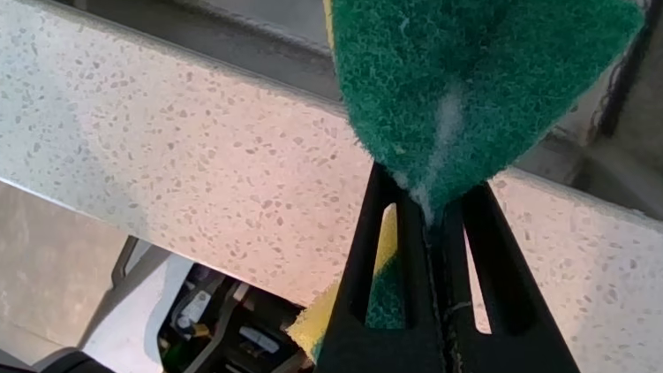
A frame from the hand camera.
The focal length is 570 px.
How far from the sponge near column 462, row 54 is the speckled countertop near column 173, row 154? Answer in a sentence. The distance is about 22.7 cm.
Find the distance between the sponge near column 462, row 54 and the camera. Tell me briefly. Around 9.9 cm.
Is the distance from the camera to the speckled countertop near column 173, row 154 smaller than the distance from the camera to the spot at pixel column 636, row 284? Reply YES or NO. NO
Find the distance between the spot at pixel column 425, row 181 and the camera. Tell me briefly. Approximately 9.9 cm.
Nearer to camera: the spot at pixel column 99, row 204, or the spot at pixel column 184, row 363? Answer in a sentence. The spot at pixel column 99, row 204 sits closer.
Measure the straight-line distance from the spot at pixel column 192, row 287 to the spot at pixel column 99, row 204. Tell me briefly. Looks like 77.8 cm.
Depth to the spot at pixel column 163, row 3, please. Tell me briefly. About 49.6 cm from the camera.
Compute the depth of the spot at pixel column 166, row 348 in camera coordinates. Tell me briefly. Somewhere near 107.3 cm.
